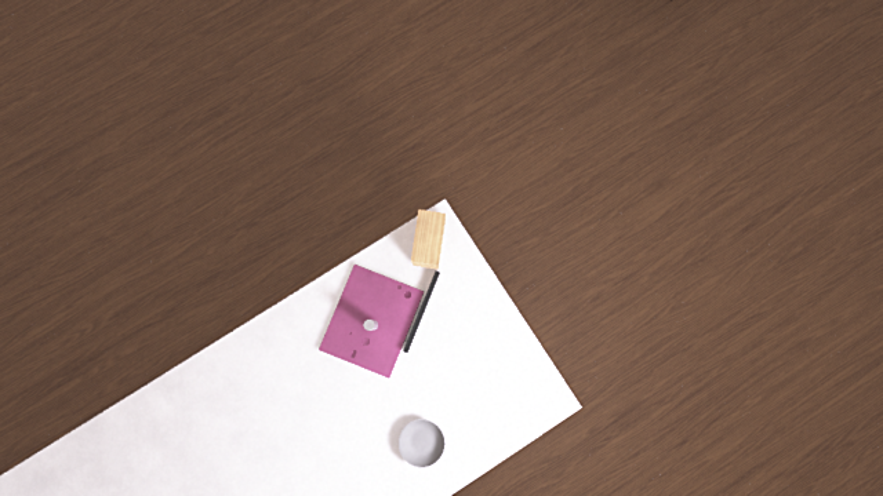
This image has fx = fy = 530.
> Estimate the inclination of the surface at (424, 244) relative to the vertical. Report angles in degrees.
About 90 degrees
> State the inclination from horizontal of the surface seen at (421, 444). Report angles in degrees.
About 0 degrees
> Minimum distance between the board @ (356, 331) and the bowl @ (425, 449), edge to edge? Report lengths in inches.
About 3.7 in
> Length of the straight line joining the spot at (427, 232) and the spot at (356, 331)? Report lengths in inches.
About 10.0 in
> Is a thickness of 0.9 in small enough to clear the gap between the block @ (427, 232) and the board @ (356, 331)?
Yes
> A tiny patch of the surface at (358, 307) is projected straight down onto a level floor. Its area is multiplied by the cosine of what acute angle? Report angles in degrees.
About 0 degrees
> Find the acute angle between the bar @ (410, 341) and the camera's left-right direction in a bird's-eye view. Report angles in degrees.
About 68 degrees
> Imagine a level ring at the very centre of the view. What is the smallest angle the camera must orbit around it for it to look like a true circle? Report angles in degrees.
About 8 degrees
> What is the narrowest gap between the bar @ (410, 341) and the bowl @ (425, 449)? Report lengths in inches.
About 5.1 in
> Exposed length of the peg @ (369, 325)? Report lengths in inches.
About 2.4 in
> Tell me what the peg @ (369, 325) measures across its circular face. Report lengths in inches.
About 0.8 in
